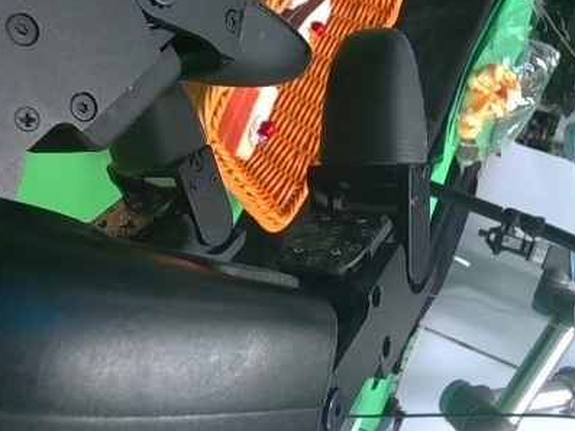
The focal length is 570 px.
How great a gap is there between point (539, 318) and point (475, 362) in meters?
0.234

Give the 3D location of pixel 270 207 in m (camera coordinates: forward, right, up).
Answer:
(0.419, -0.012, 0.006)

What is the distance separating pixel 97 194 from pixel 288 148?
14.8 cm

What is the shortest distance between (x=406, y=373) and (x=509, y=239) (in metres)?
0.544

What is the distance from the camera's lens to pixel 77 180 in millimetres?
360

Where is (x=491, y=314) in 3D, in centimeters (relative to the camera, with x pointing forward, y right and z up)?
(155.8, 57.6, -28.1)

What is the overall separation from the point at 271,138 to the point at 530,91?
0.674 meters

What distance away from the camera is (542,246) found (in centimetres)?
129.5

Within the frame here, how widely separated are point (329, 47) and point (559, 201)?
1432 millimetres

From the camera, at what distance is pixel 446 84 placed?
0.899m

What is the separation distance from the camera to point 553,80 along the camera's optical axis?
106.3cm

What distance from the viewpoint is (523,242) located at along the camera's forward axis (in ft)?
4.296

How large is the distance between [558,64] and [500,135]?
22.6cm

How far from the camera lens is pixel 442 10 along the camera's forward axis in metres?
0.948

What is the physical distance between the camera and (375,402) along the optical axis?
1142 mm

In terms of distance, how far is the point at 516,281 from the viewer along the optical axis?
1427mm

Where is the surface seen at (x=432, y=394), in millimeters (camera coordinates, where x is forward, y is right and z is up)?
(1607, 415, -511)

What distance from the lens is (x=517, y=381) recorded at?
1.194 meters
